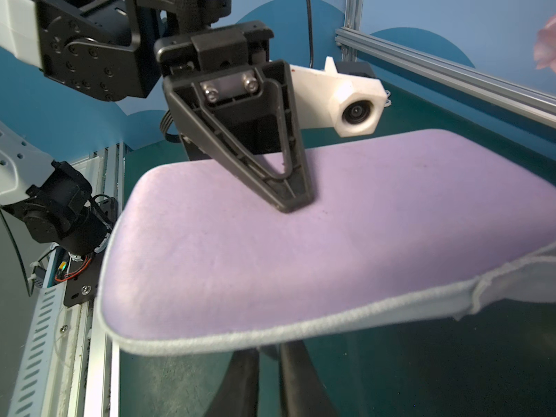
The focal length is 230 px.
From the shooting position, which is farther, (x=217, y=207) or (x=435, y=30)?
(x=435, y=30)

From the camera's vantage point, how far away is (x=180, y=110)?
0.112m

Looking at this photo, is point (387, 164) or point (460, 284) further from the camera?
point (387, 164)

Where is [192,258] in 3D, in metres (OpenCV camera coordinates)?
(-0.029, 0.016, 0.077)

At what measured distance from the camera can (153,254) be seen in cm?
7.7

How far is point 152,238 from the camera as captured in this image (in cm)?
8.2

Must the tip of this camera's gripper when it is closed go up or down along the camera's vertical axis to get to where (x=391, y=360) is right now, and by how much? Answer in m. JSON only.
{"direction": "down", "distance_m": 0.111}

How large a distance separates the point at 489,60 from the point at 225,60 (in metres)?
0.640

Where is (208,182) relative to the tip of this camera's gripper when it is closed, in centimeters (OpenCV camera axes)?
(-2.6, -5.9, 0.7)

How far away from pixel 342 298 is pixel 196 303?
0.044 metres

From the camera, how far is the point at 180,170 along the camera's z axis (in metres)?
0.107

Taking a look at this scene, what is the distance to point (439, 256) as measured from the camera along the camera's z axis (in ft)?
0.268

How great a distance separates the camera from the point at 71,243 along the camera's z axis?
1.147 feet

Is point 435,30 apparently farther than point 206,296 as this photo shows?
Yes

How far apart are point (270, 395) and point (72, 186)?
0.368 metres

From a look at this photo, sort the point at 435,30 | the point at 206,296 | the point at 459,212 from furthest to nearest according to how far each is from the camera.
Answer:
the point at 435,30
the point at 459,212
the point at 206,296

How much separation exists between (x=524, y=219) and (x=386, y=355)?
244mm

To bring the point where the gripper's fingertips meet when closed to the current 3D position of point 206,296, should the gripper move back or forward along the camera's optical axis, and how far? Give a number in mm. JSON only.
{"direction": "back", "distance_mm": 27}

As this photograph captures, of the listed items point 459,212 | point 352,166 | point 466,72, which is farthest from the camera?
point 466,72

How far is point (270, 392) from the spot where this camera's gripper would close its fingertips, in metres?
0.221

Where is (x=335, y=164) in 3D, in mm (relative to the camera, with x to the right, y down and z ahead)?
(28, -20, 117)

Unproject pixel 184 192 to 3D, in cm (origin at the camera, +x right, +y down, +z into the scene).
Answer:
(-4.1, -0.7, 9.9)

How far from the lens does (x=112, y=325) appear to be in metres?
0.062

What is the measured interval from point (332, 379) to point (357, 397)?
0.027 m

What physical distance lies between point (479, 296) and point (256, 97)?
0.119m

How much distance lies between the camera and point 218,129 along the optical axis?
4.38 inches

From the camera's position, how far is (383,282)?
0.255ft
